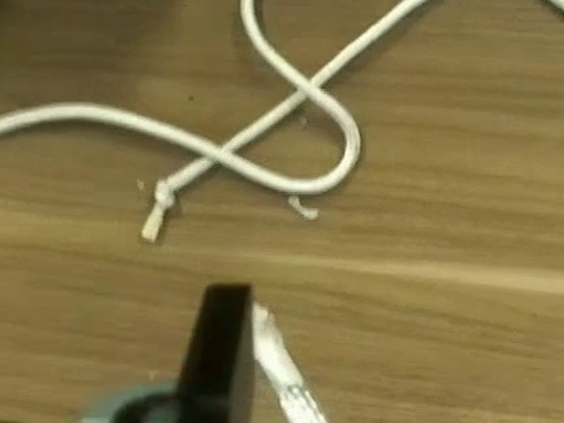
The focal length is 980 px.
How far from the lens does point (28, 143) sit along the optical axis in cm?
50.3

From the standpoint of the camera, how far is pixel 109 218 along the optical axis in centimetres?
50.2

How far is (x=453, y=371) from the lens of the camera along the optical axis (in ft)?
1.619

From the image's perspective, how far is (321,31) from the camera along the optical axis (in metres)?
0.489

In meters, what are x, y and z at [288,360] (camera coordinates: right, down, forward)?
(0.004, 0.075, 0.499)

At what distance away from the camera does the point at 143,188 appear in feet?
1.639

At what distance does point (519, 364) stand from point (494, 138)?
0.114m

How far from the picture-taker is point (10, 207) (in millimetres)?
505

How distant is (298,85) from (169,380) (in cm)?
16.3

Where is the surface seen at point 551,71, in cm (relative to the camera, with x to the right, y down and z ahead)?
(13.4, -6.9, 48.0)

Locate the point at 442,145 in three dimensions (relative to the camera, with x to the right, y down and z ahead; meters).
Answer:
(0.080, -0.033, 0.487)

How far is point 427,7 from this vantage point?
484 mm

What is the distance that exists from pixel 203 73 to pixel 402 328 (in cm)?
16.2

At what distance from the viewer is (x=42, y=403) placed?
510mm

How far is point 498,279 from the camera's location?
0.488 m
